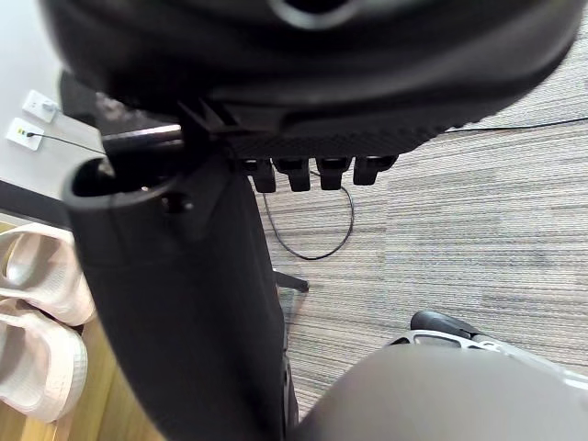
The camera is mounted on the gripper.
- Check: the surface at (382, 306) nearer than 30 cm to camera? Write 1 for yes and 0 for no.
- 0
- How far back is the surface at (349, 288) relative to the surface at (465, 322), as seen by the camera? Tell me briefly.
- by 12.5 cm
- What's the depth of the surface at (258, 165) in this frame? Tell me briefly.
- 7.9 cm from the camera.
